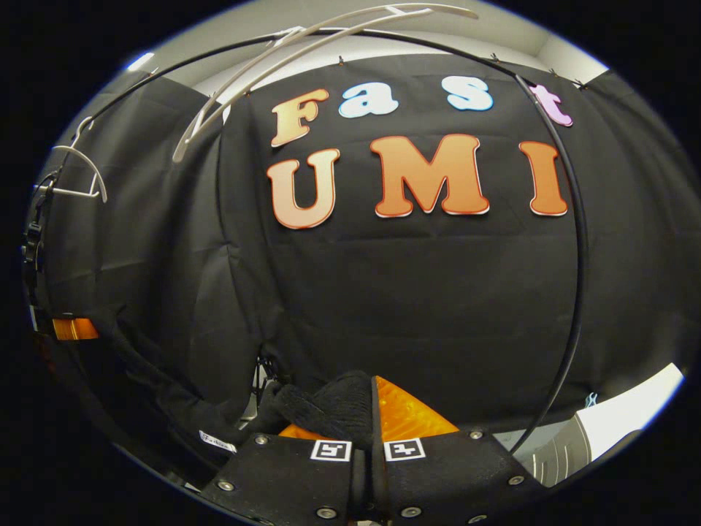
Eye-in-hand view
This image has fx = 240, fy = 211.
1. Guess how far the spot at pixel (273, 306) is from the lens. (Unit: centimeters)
I'd say 98.6 centimeters.
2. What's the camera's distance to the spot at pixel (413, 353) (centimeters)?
It's 75.2 centimeters away.
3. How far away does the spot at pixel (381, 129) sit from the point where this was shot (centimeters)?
It's roughly 71.5 centimeters from the lens.
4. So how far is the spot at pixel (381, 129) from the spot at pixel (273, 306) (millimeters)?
Somewhere around 928 millimeters.
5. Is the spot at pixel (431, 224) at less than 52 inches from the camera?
yes
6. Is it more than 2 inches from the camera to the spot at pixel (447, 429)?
yes
